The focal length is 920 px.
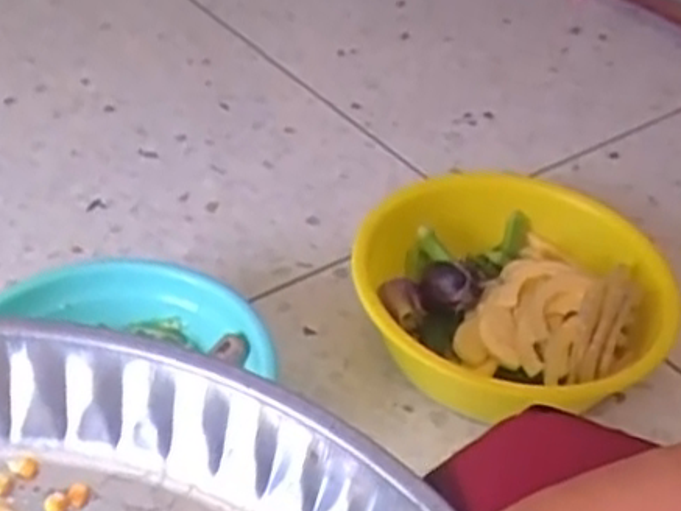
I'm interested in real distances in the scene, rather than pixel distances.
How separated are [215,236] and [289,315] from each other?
0.620 feet

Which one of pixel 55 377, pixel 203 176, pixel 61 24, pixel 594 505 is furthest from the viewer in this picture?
pixel 61 24

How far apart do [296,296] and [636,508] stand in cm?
84.8

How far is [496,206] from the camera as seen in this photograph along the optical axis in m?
1.217

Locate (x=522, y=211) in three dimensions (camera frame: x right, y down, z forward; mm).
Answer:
(241, -59, 1207)

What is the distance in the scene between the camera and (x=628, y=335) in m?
1.017

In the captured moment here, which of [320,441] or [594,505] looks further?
[320,441]

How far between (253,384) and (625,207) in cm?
100.6

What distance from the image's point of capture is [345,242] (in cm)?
124.4

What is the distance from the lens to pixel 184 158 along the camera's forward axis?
4.568ft

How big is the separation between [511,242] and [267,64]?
2.134ft

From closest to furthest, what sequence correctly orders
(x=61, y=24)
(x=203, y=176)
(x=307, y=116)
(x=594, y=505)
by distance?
(x=594, y=505), (x=203, y=176), (x=307, y=116), (x=61, y=24)

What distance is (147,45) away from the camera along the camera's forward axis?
1683mm

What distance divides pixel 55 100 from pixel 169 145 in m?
0.224

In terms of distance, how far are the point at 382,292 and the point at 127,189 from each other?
0.453m

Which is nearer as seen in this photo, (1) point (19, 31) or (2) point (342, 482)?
(2) point (342, 482)

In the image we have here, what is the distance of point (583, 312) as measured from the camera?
0.999 m

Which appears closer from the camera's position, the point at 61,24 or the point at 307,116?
the point at 307,116

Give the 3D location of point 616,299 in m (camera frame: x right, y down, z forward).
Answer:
(0.298, 0.048, 0.980)

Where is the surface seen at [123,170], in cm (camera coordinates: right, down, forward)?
(-31.3, -12.3, 134.6)

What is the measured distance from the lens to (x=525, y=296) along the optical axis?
100.0 centimetres

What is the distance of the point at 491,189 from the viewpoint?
1196 mm

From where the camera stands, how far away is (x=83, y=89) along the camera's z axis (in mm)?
1520
